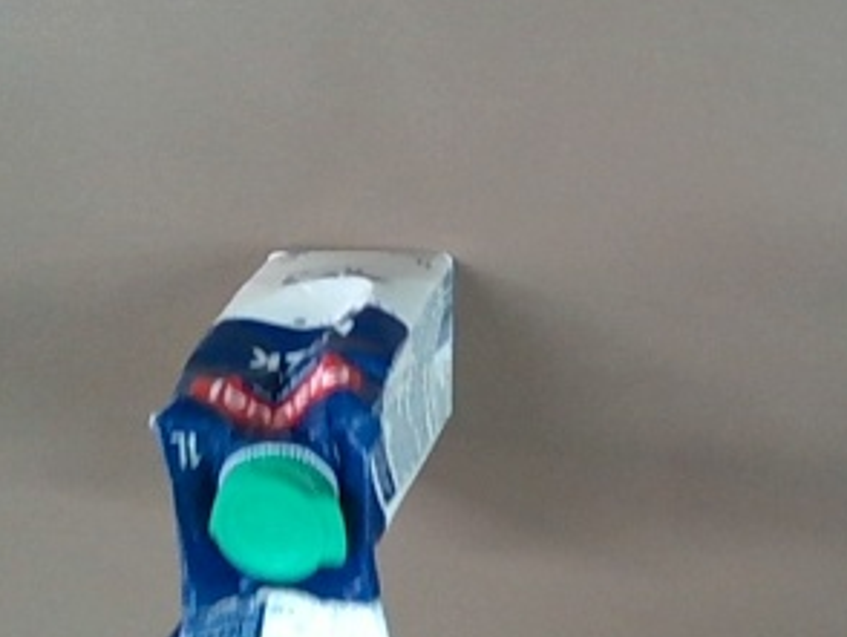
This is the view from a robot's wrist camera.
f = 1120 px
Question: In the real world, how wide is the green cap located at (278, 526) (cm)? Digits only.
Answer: 3.3

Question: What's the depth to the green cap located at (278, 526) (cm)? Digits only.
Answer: 27.6

